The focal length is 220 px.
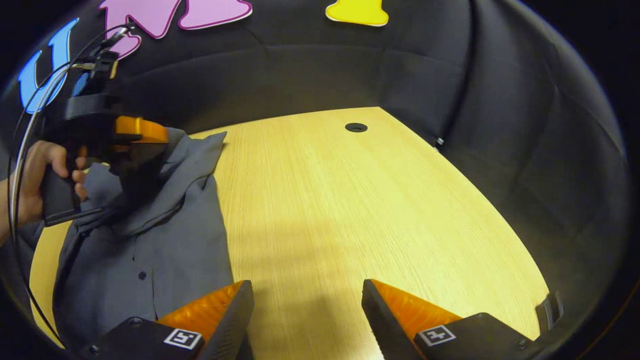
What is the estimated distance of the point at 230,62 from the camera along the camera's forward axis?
38.7 cm

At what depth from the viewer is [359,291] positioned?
0.209 metres

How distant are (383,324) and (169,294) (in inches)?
9.67

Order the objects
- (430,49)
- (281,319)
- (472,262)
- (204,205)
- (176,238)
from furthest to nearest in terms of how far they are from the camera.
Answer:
(430,49), (204,205), (176,238), (472,262), (281,319)

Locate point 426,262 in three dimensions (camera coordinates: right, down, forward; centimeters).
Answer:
(13.5, 11.4, 23.1)

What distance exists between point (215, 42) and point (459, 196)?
580mm

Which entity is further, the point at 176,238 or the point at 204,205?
the point at 204,205

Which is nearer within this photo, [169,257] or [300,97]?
[169,257]

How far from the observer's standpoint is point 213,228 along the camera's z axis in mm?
270

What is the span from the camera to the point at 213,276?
212mm

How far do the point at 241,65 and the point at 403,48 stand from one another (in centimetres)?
42.0

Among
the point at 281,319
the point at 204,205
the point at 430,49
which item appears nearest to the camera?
the point at 281,319

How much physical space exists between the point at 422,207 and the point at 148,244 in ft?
1.399

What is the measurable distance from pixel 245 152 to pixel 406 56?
52.1cm

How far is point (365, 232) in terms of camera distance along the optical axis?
27.5cm

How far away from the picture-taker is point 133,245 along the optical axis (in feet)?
0.752

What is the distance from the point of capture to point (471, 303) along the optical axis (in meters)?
0.172

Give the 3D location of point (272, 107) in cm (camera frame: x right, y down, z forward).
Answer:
(-12.5, -22.5, 55.1)

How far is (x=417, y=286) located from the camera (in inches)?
8.10

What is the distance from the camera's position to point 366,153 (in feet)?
1.417

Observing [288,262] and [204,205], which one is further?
[204,205]

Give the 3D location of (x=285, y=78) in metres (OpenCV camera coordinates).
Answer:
(-0.079, -0.286, 0.476)

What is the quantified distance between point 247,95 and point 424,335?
0.579 meters
